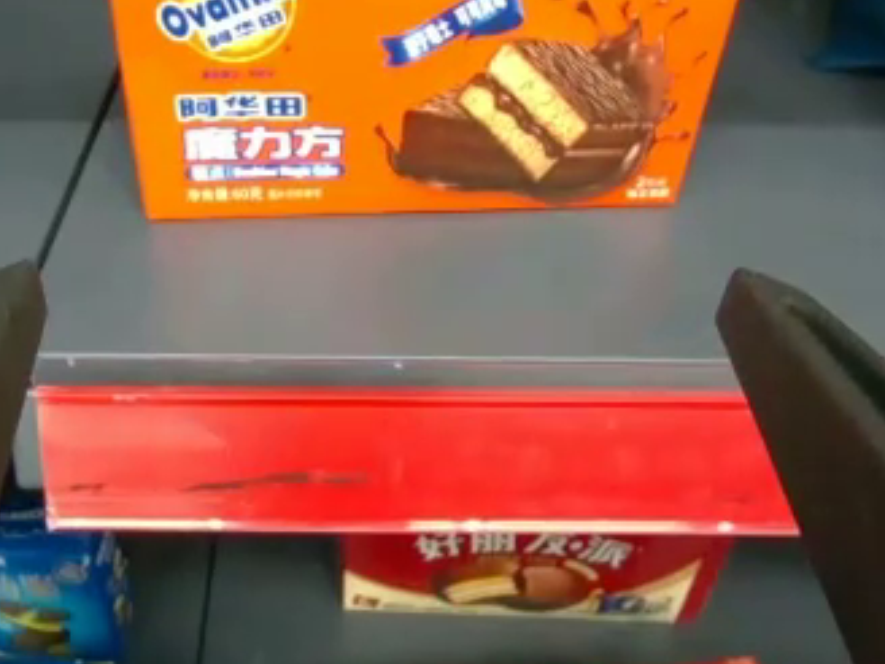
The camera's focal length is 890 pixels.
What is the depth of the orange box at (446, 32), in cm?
30.9
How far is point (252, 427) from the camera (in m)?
0.256
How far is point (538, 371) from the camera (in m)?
0.261
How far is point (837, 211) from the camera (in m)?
0.320
